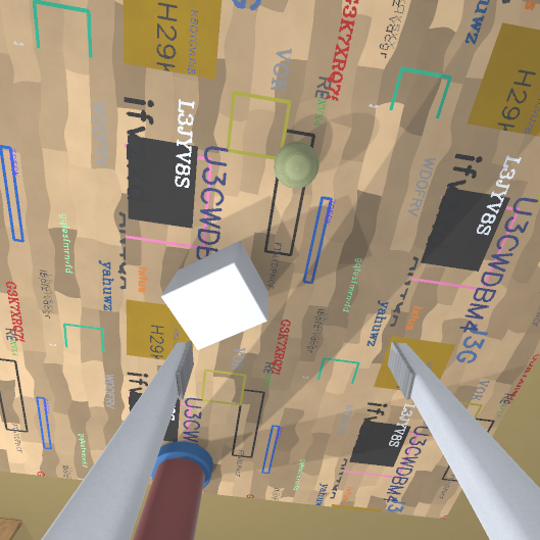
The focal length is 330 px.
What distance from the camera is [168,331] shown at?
16.15 inches

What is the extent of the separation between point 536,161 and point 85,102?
1.464ft

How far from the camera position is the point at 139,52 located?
0.969 ft

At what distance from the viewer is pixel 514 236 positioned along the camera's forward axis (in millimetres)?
362

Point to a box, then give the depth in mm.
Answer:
[217, 296], 316 mm

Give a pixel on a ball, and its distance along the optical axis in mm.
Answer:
(296, 164), 292 mm

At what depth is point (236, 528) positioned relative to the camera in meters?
1.756

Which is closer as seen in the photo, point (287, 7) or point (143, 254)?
point (287, 7)

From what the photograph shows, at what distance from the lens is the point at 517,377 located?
43.7cm

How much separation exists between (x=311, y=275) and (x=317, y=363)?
12.7 centimetres

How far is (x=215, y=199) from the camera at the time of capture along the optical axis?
13.65 inches

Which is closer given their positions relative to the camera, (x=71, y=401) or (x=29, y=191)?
(x=29, y=191)

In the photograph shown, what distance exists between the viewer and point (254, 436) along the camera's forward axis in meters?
0.480

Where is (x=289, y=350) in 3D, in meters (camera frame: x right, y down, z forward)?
(0.025, 0.103, 0.421)

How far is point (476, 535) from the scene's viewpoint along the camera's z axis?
177.6cm

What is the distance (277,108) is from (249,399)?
14.21 inches

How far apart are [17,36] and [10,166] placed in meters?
0.118

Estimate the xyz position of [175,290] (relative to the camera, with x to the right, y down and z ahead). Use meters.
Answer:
(-0.091, 0.020, 0.314)

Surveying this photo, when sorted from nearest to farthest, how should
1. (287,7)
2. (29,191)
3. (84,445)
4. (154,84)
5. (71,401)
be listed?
(287,7), (154,84), (29,191), (71,401), (84,445)
